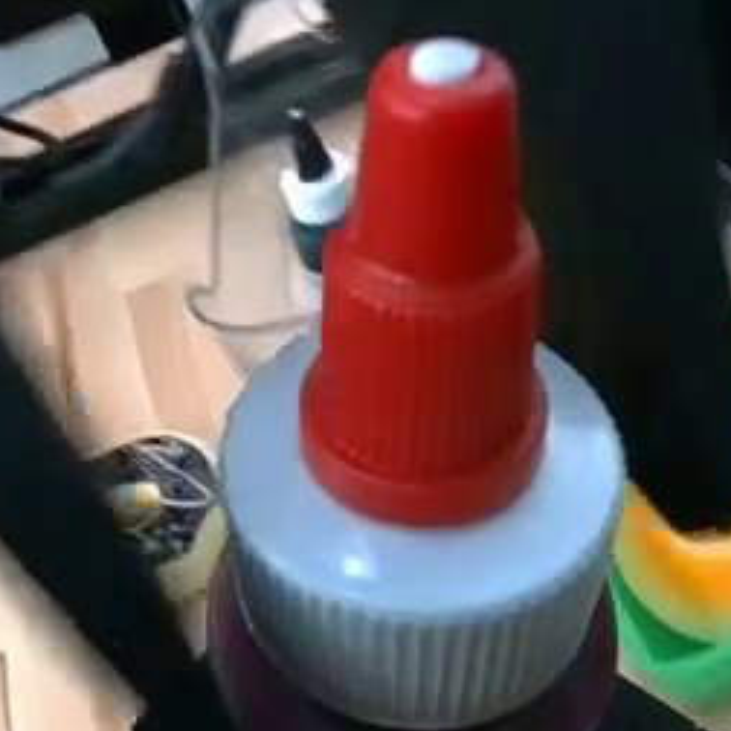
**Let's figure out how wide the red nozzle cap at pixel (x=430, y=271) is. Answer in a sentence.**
Width-wise, the red nozzle cap at pixel (x=430, y=271) comes in at 1.1 centimeters.

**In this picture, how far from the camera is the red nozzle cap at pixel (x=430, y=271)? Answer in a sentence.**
In this image, the depth of the red nozzle cap at pixel (x=430, y=271) is roughly 4.6 centimeters.

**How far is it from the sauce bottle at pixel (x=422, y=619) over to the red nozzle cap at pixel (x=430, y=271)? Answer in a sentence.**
As the crow flies, the sauce bottle at pixel (x=422, y=619) to the red nozzle cap at pixel (x=430, y=271) is 2.0 centimeters.

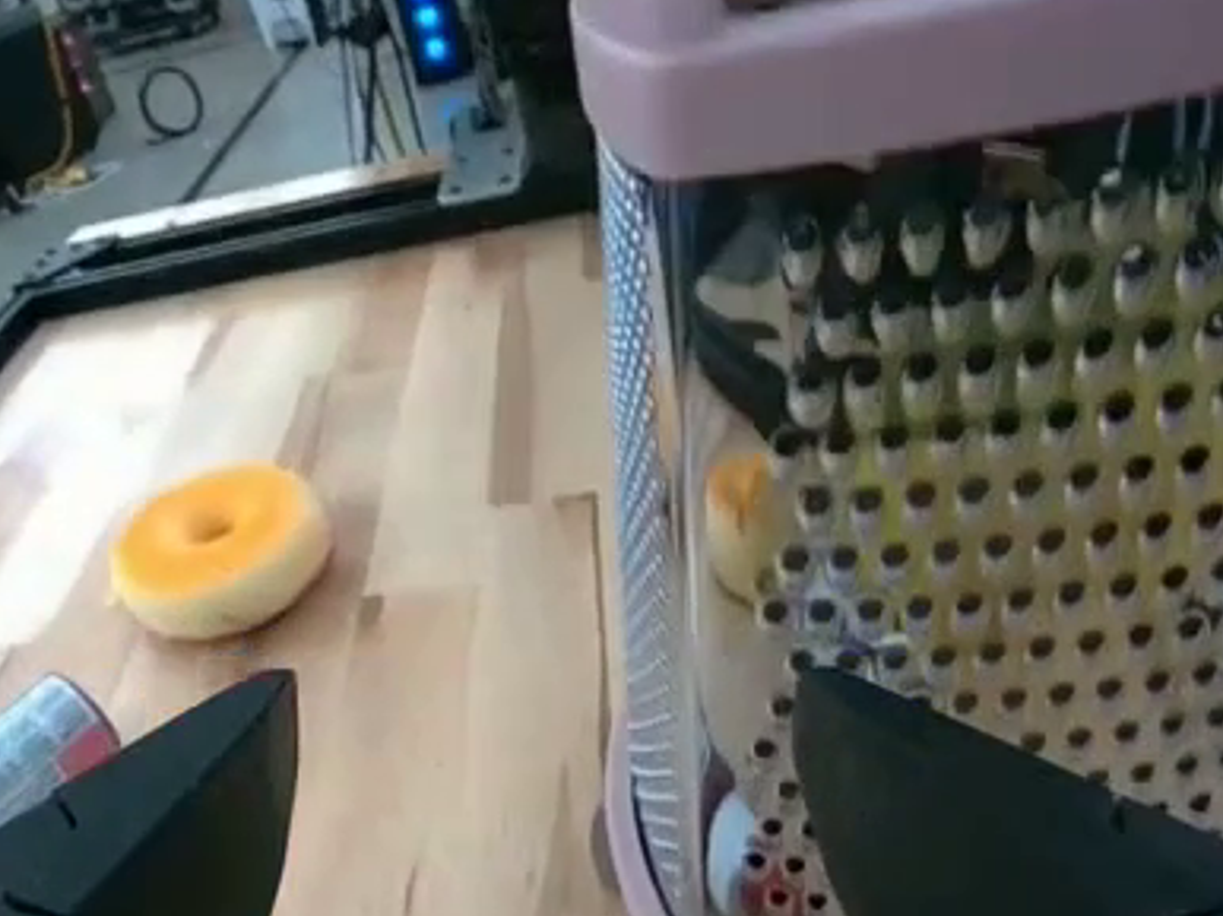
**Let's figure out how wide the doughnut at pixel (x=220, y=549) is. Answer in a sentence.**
Width-wise, the doughnut at pixel (x=220, y=549) comes in at 8.1 centimeters.

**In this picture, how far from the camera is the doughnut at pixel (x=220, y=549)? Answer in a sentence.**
In this image, the depth of the doughnut at pixel (x=220, y=549) is roughly 37.3 centimeters.

